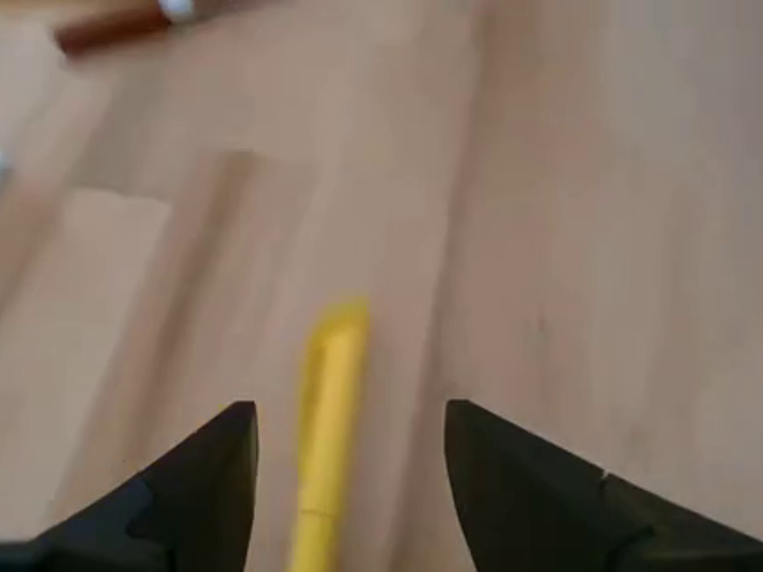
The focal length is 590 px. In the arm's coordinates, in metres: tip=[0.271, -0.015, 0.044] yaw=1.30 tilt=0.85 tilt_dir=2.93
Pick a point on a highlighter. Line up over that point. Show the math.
Highlighter: at (325, 473)
Going straight down, the gripper lands at: (354, 496)
Offset right in the image ≈ -0.007 m
Offset up in the image ≈ 0.004 m
Image right, in the arm's axes = (cos(yaw), sin(yaw)) = (cos(1.30), sin(1.30)) = (0.267, 0.964)
Image up, in the arm's axes = (-sin(yaw), cos(yaw)) = (-0.964, 0.267)
Move = offset right × image right + offset up × image up = -0.007 × (0.267, 0.964) + 0.004 × (-0.964, 0.267) = (-0.006, -0.006) m
Goal = tip + move = (0.271, -0.015) + (-0.006, -0.006) = (0.265, -0.021) m
Length of the move = √((-0.006)² + (-0.006)²) = 0.008 m
Lined up before moving (within 0.02 m)? 0.008 < 0.02, so yes
